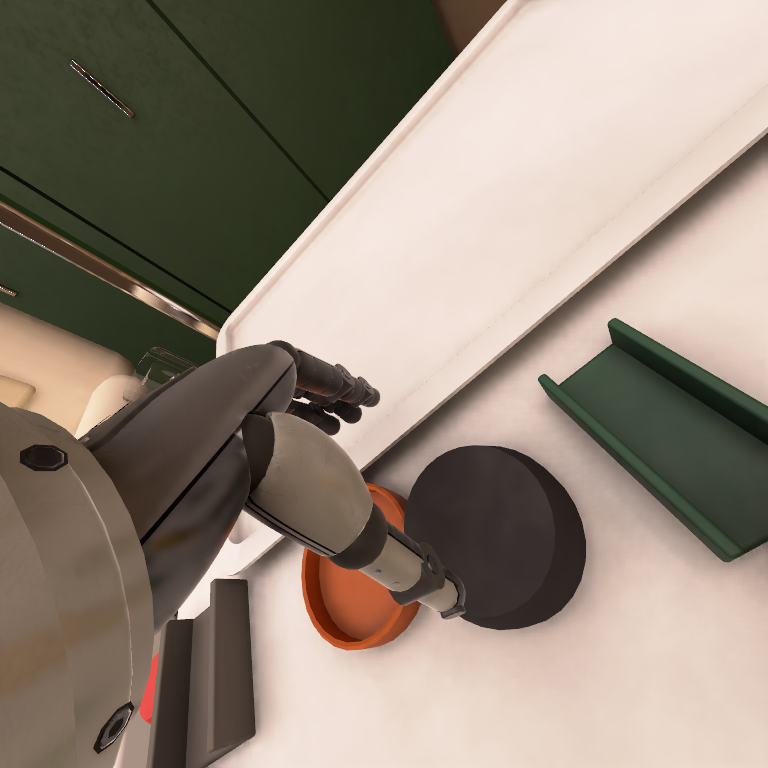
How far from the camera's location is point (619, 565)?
162 millimetres

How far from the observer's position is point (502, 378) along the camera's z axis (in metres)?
0.245

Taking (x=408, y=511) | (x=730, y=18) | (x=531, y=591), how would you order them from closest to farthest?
(x=531, y=591)
(x=408, y=511)
(x=730, y=18)

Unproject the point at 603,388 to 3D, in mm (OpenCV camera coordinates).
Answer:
(129, 3, 195)

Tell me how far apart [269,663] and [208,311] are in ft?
7.716

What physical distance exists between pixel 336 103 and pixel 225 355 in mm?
2255

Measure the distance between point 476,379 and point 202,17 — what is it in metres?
2.149

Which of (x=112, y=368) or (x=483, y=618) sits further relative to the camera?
(x=112, y=368)

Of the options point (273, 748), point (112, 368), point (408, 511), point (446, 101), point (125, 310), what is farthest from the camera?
point (125, 310)

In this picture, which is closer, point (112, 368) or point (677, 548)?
point (677, 548)

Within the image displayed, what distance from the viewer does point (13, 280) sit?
1772mm

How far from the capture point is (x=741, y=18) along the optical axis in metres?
0.244

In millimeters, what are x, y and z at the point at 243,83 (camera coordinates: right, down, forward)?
(-679, -1452, 1605)

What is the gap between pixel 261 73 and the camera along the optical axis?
5.265ft

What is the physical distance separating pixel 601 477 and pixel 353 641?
183mm

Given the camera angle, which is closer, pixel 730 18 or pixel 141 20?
pixel 730 18

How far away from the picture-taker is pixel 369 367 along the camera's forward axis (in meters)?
0.332

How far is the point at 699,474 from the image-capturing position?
15.4 cm

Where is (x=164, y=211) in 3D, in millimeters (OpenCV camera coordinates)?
(-1196, -940, 1809)

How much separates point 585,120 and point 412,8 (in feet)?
6.922

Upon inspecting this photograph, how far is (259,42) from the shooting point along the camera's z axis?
1.539m

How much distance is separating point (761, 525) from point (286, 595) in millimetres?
303

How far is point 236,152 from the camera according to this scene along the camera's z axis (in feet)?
5.768
